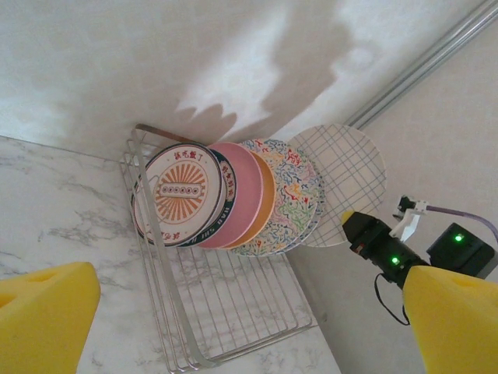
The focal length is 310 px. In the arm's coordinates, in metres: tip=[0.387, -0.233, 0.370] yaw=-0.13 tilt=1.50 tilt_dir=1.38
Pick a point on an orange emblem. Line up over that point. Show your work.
Orange emblem: at (180, 195)
Spot straight below the gripper: below the picture
Offset right in the picture ≈ 0.056 m
Offset up in the picture ≈ 0.344 m
Picture right, in the arm's axes = (cos(yaw), sin(yaw)) = (cos(-0.13), sin(-0.13)) = (0.992, -0.130)
Picture up, in the arm's axes = (-sin(yaw), cos(yaw)) = (0.130, 0.992)
Move = offset right * picture right + offset up * picture up = 0.056 * (0.992, -0.130) + 0.344 * (0.130, 0.992) = (0.100, 0.334) m
Target = tip + move = (0.387, -0.233) + (0.100, 0.334) = (0.487, 0.101) m
Length of the move = sqrt(0.100^2 + 0.334^2) = 0.349 m
Lined up before the move (within 0.02 m)? 0.349 >= 0.02, so no
